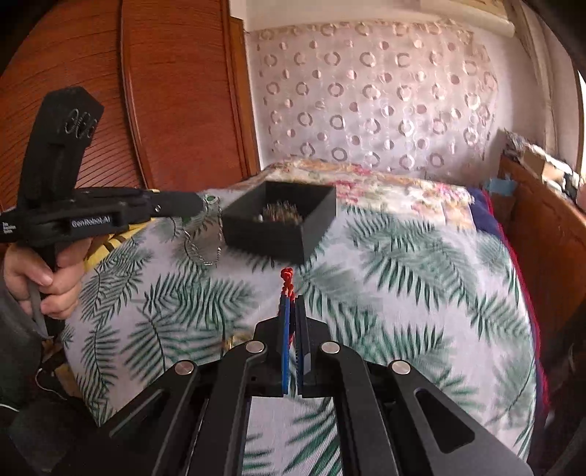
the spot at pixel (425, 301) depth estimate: 20 centimetres
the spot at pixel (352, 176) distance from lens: 129 centimetres
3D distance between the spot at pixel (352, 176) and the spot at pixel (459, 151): 116 centimetres
